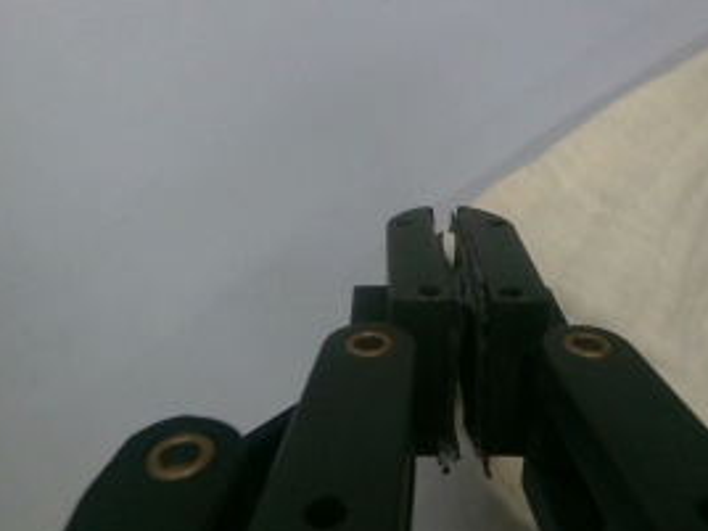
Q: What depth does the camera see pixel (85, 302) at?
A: 0.141 meters.
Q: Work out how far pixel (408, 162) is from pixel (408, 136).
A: 0.009 meters.
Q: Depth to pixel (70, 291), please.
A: 0.142 meters.
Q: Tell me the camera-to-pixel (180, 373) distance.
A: 0.131 meters.
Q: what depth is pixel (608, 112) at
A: 0.152 meters.
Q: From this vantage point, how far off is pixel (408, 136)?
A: 0.154 meters.
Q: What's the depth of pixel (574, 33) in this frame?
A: 0.165 meters.
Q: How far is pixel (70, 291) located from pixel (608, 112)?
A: 0.146 meters.
